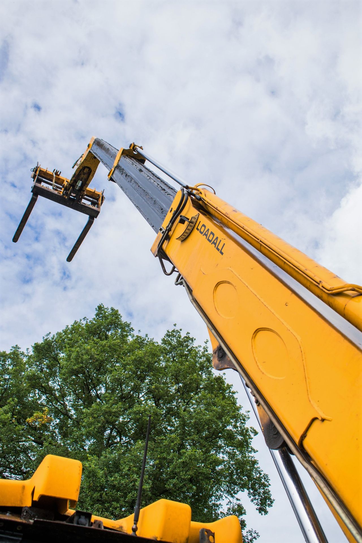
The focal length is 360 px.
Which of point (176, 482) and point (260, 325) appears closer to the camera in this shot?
point (260, 325)

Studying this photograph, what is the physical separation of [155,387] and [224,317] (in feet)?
36.5

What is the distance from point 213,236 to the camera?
133 inches

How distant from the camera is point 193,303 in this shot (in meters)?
3.37

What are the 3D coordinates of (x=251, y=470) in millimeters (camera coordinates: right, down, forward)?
(2501, 7013, 12656)

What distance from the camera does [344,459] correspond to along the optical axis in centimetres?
173

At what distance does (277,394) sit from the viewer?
2219 mm

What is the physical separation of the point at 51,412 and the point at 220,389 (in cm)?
692

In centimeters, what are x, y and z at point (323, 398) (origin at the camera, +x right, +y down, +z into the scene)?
(77, 69, 195)

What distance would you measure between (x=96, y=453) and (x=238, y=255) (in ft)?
35.5

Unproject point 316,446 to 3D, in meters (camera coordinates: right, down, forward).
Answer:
(0.71, 0.92, 1.89)

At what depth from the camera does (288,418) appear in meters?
2.09

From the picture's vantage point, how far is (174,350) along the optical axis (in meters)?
16.8

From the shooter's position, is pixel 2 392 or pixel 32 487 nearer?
pixel 32 487

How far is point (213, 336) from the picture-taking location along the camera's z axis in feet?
10.8

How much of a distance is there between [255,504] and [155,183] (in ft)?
40.6

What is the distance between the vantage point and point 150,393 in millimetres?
13633

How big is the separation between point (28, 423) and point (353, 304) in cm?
1411

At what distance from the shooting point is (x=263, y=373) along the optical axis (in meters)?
2.38

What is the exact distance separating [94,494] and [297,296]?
10.0 meters

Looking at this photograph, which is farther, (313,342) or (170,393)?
(170,393)

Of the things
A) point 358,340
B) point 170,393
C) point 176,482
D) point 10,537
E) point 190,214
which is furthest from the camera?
point 170,393

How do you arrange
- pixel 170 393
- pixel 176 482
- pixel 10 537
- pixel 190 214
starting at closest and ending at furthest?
1. pixel 10 537
2. pixel 190 214
3. pixel 176 482
4. pixel 170 393
